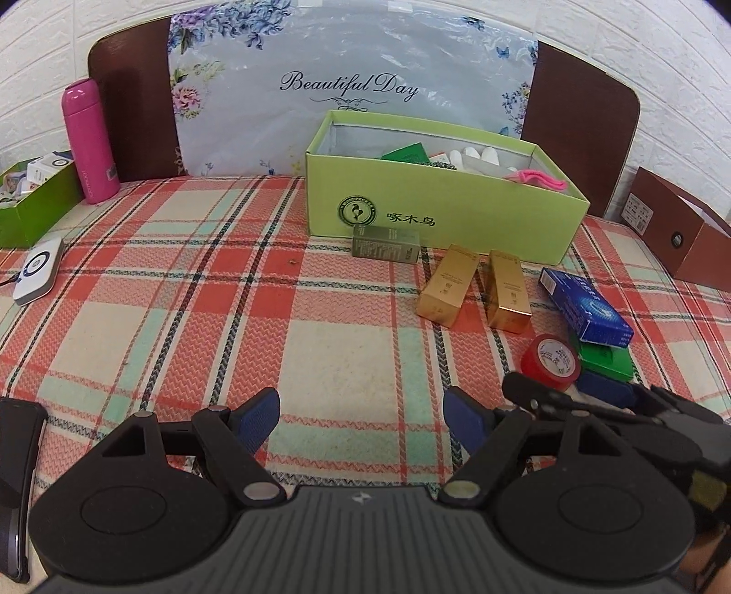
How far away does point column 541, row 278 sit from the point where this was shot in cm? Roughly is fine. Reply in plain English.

Maybe 29 cm.

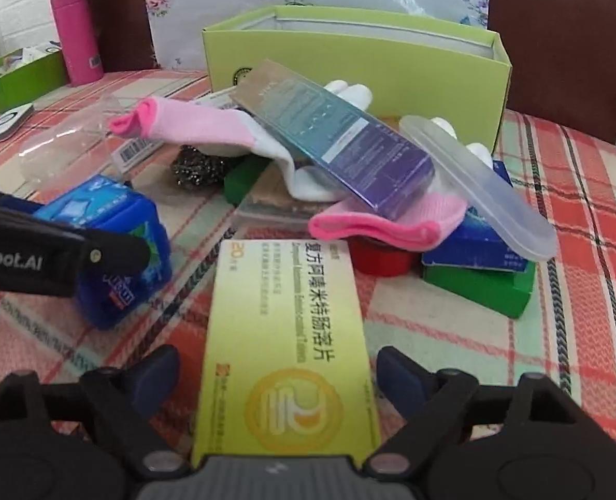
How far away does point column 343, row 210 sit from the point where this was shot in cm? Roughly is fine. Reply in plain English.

Maybe 19 cm.

